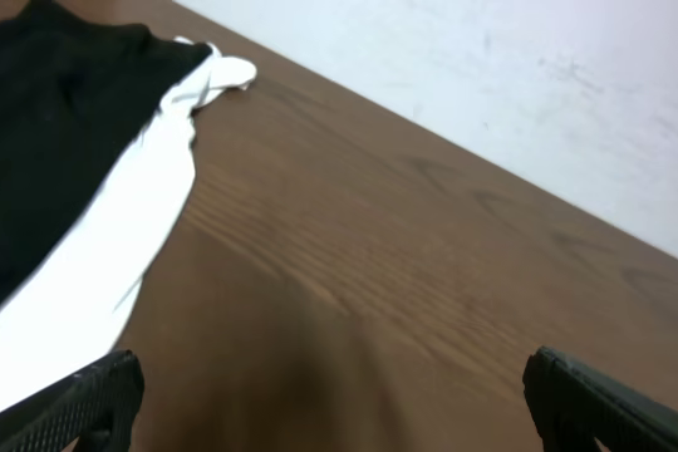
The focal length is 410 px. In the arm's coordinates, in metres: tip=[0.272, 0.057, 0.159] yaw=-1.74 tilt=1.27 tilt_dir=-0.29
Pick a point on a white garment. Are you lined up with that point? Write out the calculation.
White garment: pixel (52, 330)
Going straight down, the gripper lands: below the image
Gap right in the image ≈ -0.112 m
Gap up in the image ≈ 0.079 m
Image right, in the arm's axes = (cos(yaw), sin(yaw)) = (cos(-1.74), sin(-1.74)) = (-0.168, -0.986)
Image up, in the arm's axes = (-sin(yaw), cos(yaw)) = (0.986, -0.168)
Move = gap right × image right + gap up × image up = -0.112 × (-0.168, -0.986) + 0.079 × (0.986, -0.168) = (0.097, 0.097) m
Target = tip + move = (0.272, 0.057) + (0.097, 0.097) = (0.369, 0.154) m
Distance to move = √(0.097² + 0.097²) = 0.137 m
Lined up (within 0.02 m)? 0.137 ≥ 0.02, so no
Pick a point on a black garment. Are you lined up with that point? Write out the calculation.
Black garment: pixel (47, 98)
Going straight down, the gripper lands: below the image
Gap right in the image ≈ -0.195 m
Gap up in the image ≈ 0.260 m
Image right, in the arm's axes = (cos(yaw), sin(yaw)) = (cos(-1.74), sin(-1.74)) = (-0.168, -0.986)
Image up, in the arm's axes = (-sin(yaw), cos(yaw)) = (0.986, -0.168)
Move = gap right × image right + gap up × image up = -0.195 × (-0.168, -0.986) + 0.260 × (0.986, -0.168) = (0.289, 0.149) m
Target = tip + move = (0.272, 0.057) + (0.289, 0.149) = (0.561, 0.206) m
Distance to move = √(0.289² + 0.149²) = 0.325 m
Lined up (within 0.02 m)? 0.325 ≥ 0.02, so no
